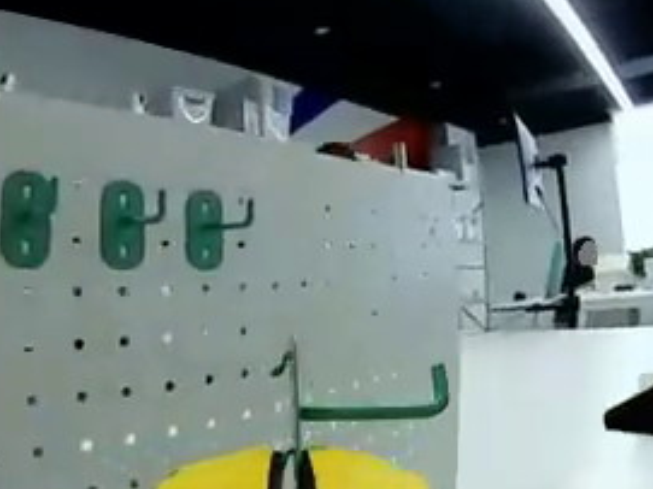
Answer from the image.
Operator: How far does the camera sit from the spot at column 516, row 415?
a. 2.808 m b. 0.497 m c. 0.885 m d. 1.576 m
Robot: c. 0.885 m
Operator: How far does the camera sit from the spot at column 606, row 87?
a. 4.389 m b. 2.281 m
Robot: a. 4.389 m
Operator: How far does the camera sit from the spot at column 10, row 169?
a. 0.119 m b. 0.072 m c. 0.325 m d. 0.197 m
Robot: d. 0.197 m
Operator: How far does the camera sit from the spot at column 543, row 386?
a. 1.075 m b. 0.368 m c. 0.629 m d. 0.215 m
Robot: a. 1.075 m
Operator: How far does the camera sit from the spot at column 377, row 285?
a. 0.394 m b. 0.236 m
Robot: a. 0.394 m
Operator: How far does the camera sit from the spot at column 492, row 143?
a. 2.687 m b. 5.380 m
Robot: b. 5.380 m
